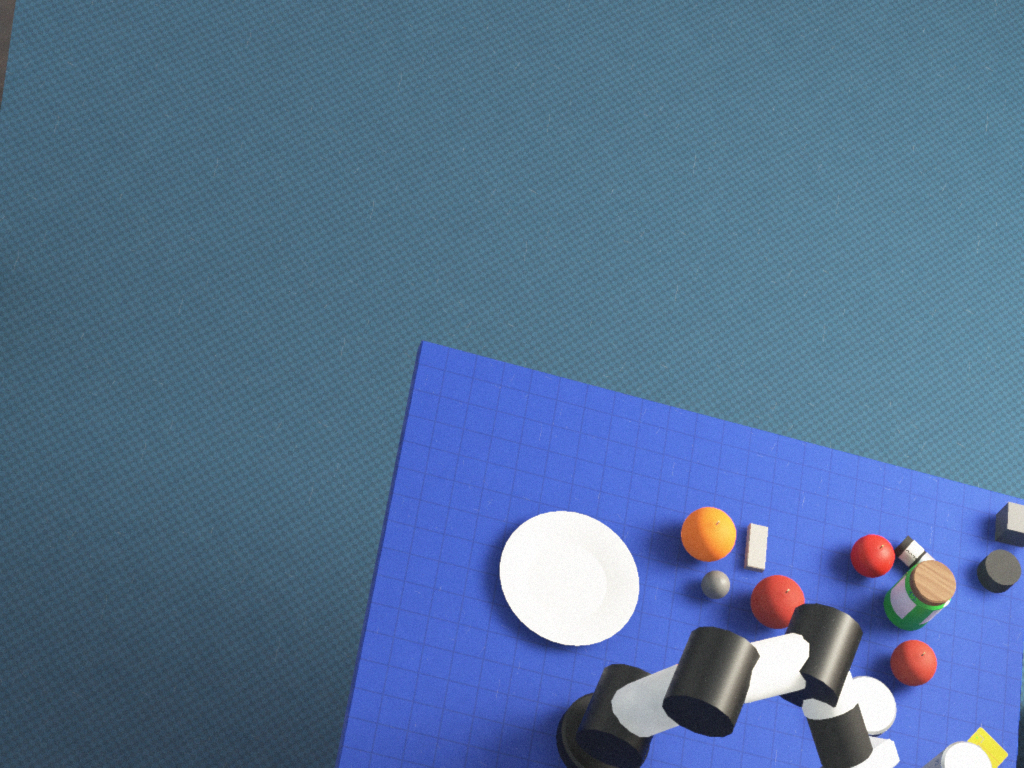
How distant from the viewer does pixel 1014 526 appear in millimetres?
3626

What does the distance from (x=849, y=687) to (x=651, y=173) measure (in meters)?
1.683

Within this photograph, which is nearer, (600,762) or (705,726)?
(705,726)

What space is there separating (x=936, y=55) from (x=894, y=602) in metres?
1.750

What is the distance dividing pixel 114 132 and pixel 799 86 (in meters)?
1.326

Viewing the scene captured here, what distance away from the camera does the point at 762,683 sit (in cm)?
309.2

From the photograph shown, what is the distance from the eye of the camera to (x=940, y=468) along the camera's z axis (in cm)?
452.7

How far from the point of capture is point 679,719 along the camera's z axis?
10.148 ft

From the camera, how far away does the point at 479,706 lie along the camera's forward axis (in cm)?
333.9

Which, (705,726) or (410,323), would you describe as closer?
(705,726)

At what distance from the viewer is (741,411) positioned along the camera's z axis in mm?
4475

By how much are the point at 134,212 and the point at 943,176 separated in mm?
1558

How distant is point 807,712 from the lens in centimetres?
318.2

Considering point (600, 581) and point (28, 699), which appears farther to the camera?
point (28, 699)

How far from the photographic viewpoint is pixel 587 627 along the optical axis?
3.419 m

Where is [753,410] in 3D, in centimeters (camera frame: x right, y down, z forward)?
(43.0, 4.7, 448.2)

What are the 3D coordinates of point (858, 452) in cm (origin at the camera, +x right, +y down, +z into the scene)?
(61.9, 12.2, 449.9)
